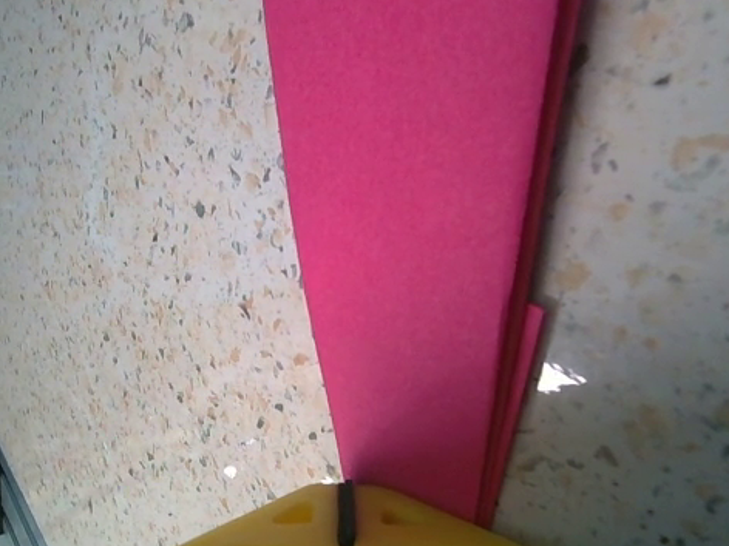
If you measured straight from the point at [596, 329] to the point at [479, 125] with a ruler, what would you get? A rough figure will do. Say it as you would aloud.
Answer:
twenty-six millimetres
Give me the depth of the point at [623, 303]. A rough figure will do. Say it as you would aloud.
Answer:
sixty-three millimetres
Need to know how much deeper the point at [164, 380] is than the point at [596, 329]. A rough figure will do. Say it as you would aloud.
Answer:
eighty-one millimetres
